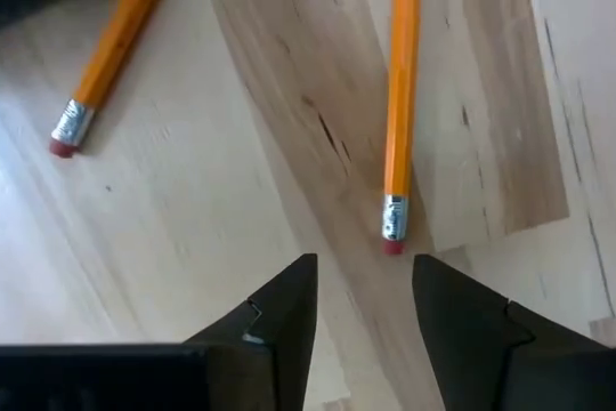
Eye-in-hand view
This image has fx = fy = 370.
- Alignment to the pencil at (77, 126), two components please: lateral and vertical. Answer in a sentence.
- To center the pencil at (77, 126) on the tool axis, the gripper moves 3.7 inches left and 1.6 inches up.
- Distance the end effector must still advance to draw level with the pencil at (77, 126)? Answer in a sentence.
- The along-axis distance from the fingertips to the pencil at (77, 126) works out to 0.9 inches.
